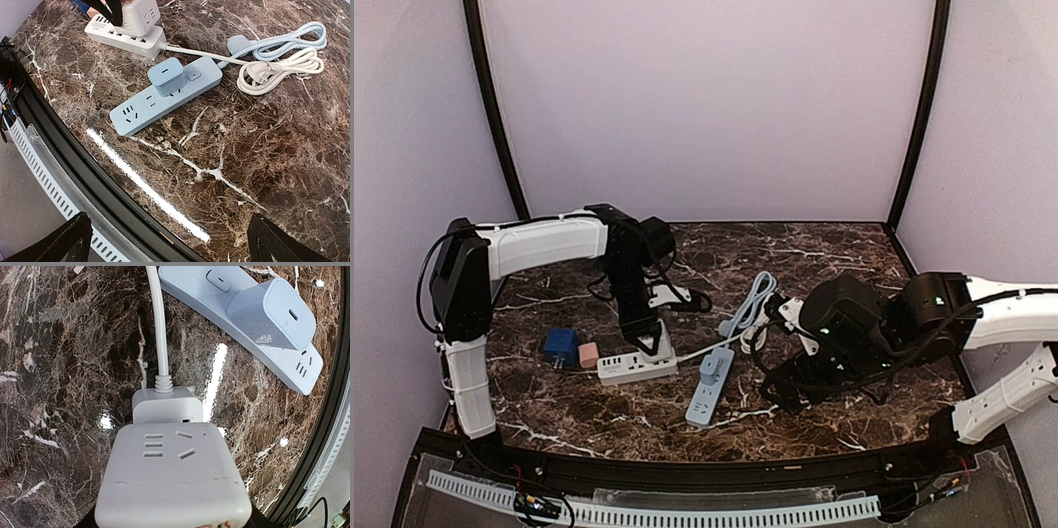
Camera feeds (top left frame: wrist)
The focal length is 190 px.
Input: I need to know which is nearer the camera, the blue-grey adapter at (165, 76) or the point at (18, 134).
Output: blue-grey adapter at (165, 76)
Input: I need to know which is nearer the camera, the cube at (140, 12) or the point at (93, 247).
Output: cube at (140, 12)
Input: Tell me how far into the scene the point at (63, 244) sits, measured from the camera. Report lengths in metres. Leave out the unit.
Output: 0.063
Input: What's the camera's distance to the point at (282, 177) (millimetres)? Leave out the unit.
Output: 243
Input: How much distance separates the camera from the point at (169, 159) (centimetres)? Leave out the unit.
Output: 27.2
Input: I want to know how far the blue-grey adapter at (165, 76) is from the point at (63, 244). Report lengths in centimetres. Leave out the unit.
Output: 19.7
